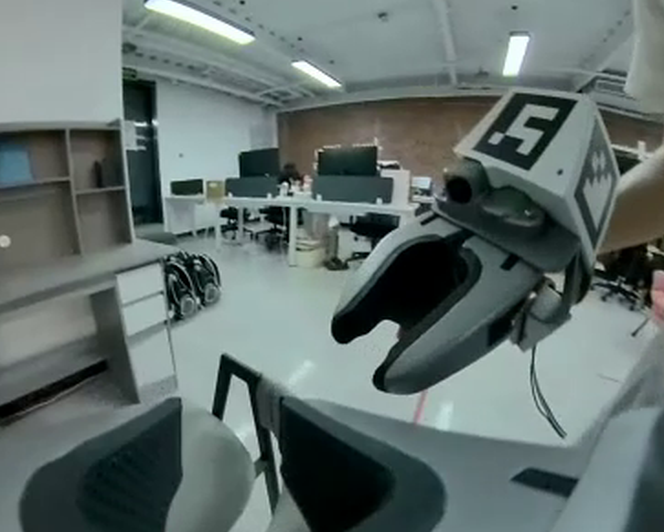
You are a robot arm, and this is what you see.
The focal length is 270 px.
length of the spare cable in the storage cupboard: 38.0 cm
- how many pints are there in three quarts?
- there are 6 pints in three quarts.
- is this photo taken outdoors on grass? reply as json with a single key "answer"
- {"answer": "no"}
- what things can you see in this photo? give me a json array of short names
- ["gripper with a black and white marker on it", "desks", "monitors", "office chairs", "shelf unit", "drawers", "black wheels", "ceiling lights", "brick wall", "part of a person's arm"]
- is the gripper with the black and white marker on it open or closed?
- it's open
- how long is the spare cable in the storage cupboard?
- 38.0 cm
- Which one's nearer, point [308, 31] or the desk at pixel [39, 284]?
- The desk at pixel [39, 284]
